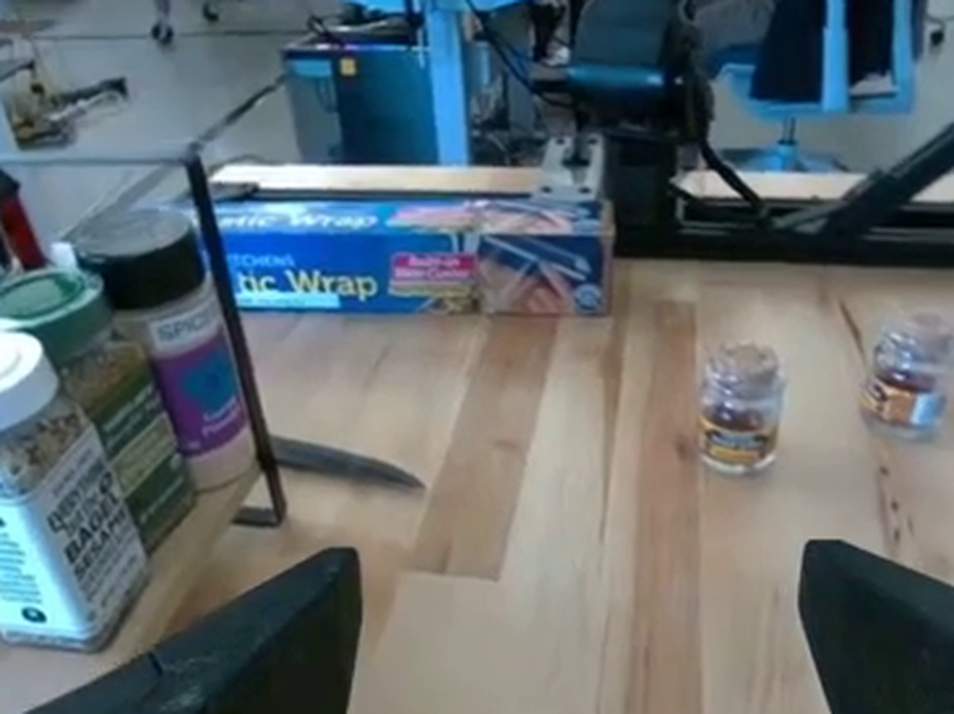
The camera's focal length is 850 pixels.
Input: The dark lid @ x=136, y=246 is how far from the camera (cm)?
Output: approximately 30cm
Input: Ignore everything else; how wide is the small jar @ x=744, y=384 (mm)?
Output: approximately 37mm
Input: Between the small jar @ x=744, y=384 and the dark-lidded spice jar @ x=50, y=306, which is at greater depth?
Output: the small jar
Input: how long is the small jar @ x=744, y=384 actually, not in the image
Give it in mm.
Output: approximately 64mm
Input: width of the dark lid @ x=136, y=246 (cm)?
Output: approximately 4cm
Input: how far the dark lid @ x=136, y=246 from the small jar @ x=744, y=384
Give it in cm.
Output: approximately 27cm
